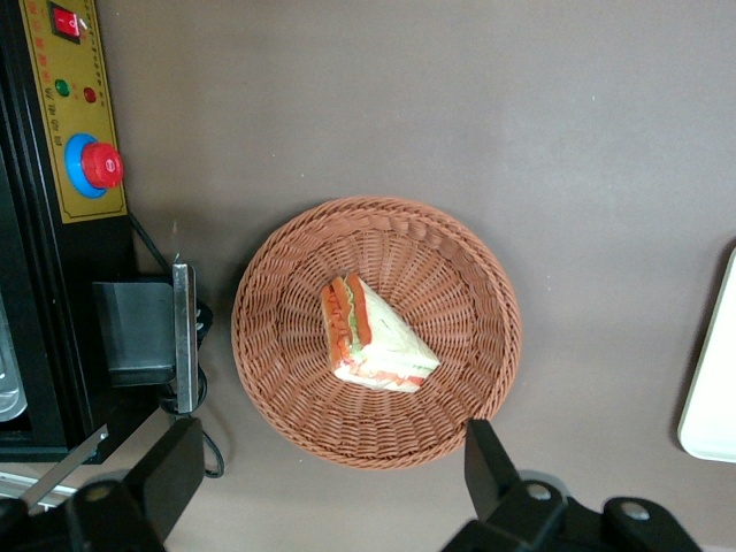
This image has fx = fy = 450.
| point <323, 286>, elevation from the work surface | 1.7 cm. |
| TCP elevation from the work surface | 33.3 cm. |
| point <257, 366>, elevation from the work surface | 4.4 cm. |
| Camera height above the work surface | 47.9 cm. |
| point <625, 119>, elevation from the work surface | 0.0 cm. |
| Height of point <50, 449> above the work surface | 13.8 cm. |
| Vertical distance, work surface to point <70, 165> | 9.0 cm. |
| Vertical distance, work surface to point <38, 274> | 13.6 cm. |
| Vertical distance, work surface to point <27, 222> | 13.8 cm. |
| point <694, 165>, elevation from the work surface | 0.0 cm. |
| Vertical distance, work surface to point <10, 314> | 14.1 cm. |
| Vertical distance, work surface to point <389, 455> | 5.1 cm. |
